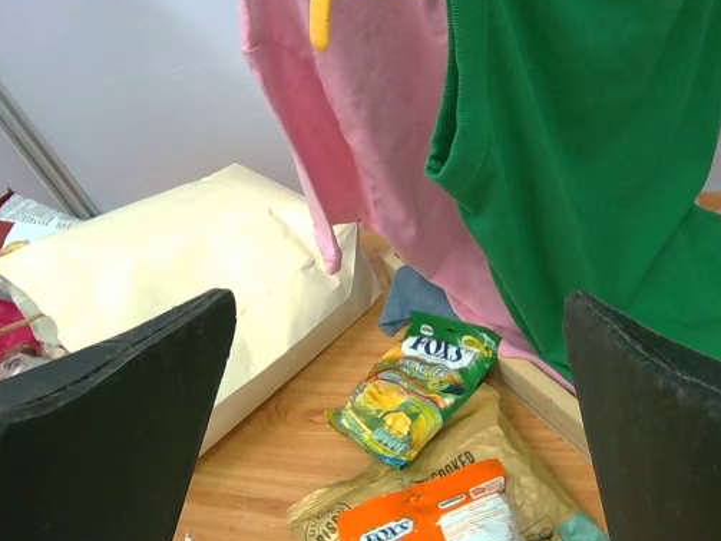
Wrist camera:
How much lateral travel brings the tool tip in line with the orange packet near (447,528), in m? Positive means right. 0.027
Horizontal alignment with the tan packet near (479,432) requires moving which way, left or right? right
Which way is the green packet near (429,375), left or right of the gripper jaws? right
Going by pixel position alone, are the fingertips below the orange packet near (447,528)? no
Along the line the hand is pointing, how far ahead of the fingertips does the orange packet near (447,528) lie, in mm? 16
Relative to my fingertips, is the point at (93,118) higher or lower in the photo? higher
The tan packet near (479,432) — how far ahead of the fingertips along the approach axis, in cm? 9.6
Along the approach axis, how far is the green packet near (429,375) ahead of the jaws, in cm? 15.6
